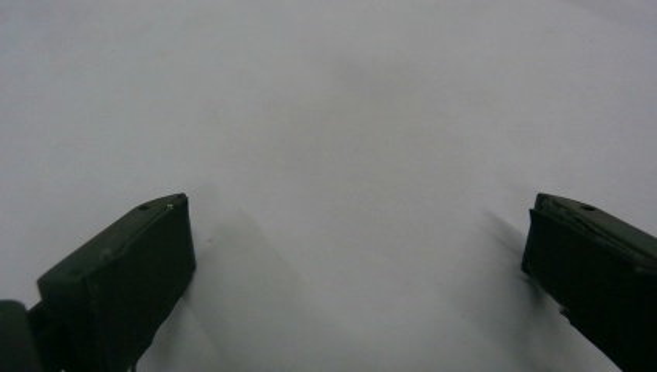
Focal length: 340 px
Camera distance of the surface at (x=490, y=127)?
=> ~11.6 cm
depth of the surface at (x=245, y=245)
=> ~9.8 cm
What's the depth to the surface at (x=206, y=200)?
=> ~10.5 cm
The surface at (x=149, y=276) nearer to the lens than the surface at (x=646, y=206)? Return a boolean.
=> true
How far off is the surface at (x=608, y=65) from whoever took this picture?
=> ~12.7 cm
Distance of the surface at (x=445, y=126) from the lens?
=> ~11.6 cm
